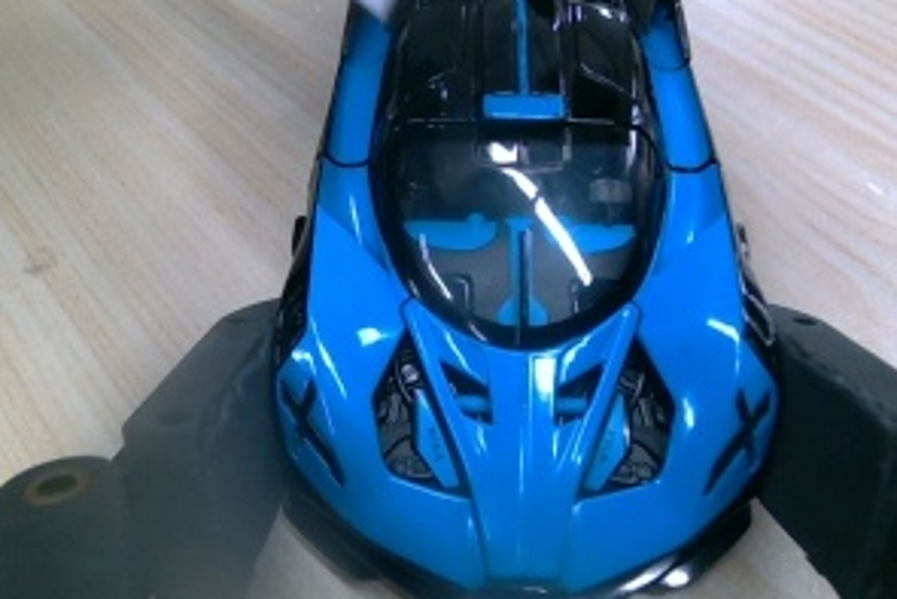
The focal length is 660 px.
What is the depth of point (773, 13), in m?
0.158
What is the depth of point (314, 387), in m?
0.078
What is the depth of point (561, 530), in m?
0.079
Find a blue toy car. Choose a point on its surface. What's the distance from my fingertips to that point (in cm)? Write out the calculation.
Where the fingertips would meet: pixel (504, 341), depth ≈ 11.2 cm
Blue toy car: pixel (527, 396), depth ≈ 8.4 cm
Forward = object depth - fingertip depth = 8.4 - 11.2 = -2.8 cm
Right of the fingertips ≈ 0.1 cm
Down from the fingertips ≈ 0.5 cm
Distance = √(forward² + right² + down²) = √((-2.8)² + 0.1² + 0.5²) = 2.8 cm
